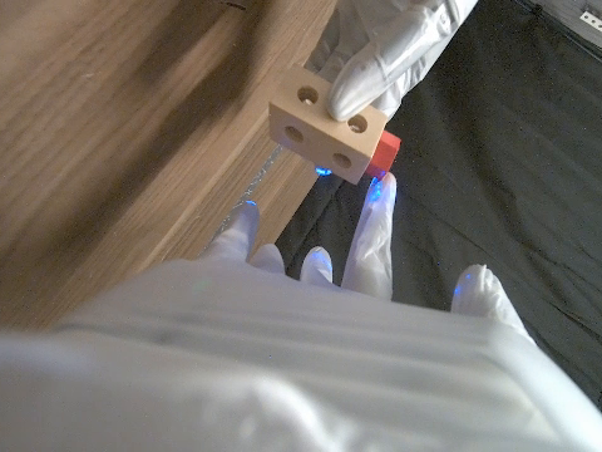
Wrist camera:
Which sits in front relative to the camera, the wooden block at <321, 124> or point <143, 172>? the wooden block at <321, 124>
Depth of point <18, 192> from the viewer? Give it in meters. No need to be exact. 0.16 m
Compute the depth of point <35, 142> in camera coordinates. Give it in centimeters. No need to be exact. 16 cm
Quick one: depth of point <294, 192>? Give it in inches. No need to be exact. 22 in
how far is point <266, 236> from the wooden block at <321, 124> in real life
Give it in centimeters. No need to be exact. 41 cm
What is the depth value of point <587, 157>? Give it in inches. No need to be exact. 27 in
